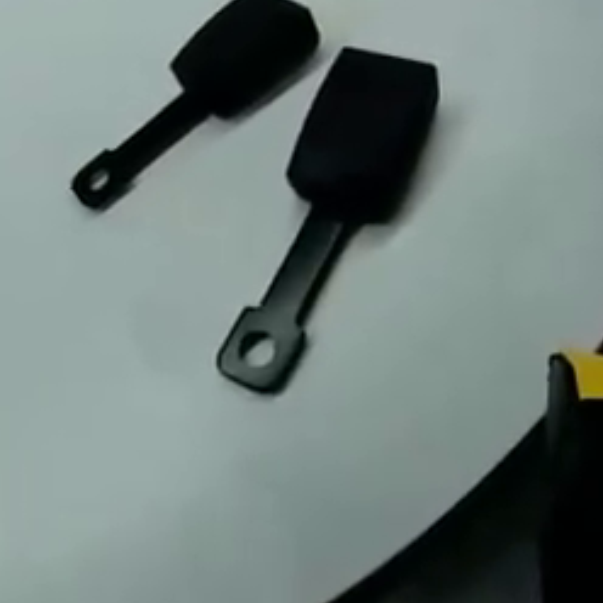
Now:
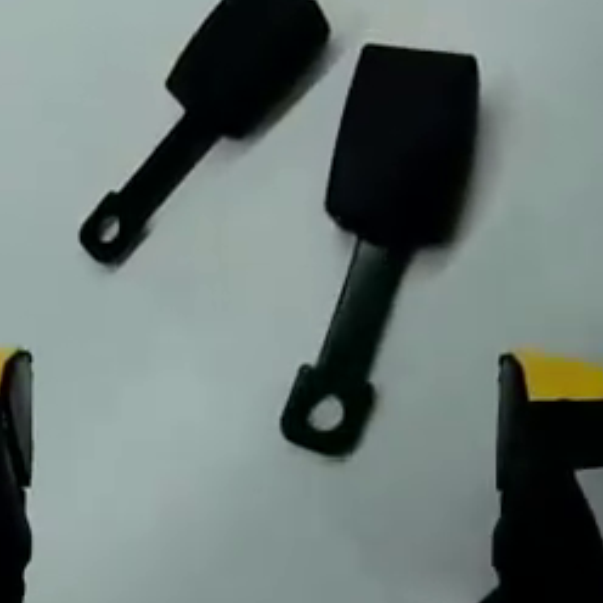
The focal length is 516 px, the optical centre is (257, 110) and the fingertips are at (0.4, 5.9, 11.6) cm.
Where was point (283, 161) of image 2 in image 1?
[260, 140]
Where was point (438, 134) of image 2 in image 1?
[394, 127]
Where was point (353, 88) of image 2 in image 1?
[326, 81]
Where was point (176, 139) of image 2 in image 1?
[171, 112]
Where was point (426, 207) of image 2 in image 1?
[376, 186]
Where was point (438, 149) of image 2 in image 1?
[393, 139]
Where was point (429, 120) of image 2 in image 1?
[387, 114]
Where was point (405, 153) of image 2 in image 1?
[362, 134]
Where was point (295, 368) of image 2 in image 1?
[238, 310]
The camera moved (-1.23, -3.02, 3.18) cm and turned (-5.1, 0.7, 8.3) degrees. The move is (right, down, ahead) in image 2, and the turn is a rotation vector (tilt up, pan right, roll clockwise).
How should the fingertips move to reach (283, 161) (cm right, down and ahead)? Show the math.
Same point in image 1: (260, 140)
Lens distortion: small
Corrected for the turn = (260, 140) rotated by (5.1, -0.7, -8.3) degrees = (255, 94)
Parallax in y = 94 - 161 = -67 px
Pixels from centre = 94 - 110 = -16 px
Depth = (focal length * move down - pixels from centre * move ahead) / parallax = (516 * (-3.02) - (-16) * 3.18) / (-67) = (-1558.32 - (-50.88)) / (-67) = -1507.44 / (-67) = 22.5 cm
Right of the camera = (x - centre x) * depth / focal length = (283 - 257) * 22.5 / 516 = 1.1 cm
Down from the camera = (y - centre y) * depth / focal length = (161 - 110) * 22.5 / 516 = 2.2 cm
From the fingertips = (right, down, depth) - fingertips = (1.1, 2.2, 22.5) - (0.4, 5.9, 11.6) = (0.7, -3.7, 10.9) cm
Between the fingers? no
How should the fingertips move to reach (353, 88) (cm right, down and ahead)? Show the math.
Same point in image 1: (326, 81)
Lens distortion: small
Corrected for the turn = (326, 81) rotated by (5.1, -0.7, -8.3) degrees = (312, 25)
Parallax in y = 25 - 88 = -63 px
Pixels from centre = 25 - 110 = -85 px
Depth = (focal length * move down - pixels from centre * move ahead) / parallax = (516 * (-3.02) - (-85) * 3.18) / (-63) = (-1558.32 - (-270.3)) / (-63) = -1288.02 / (-63) = 20.4 cm
Right of the camera = (x - centre x) * depth / focal length = (353 - 257) * 20.4 / 516 = 3.8 cm
Down from the camera = (y - centre y) * depth / focal length = (88 - 110) * 20.4 / 516 = -0.9 cm
From the fingertips = (right, down, depth) - fingertips = (3.8, -0.9, 20.4) - (0.4, 5.9, 11.6) = (3.4, -6.8, 8.8) cm
Between the fingers? no
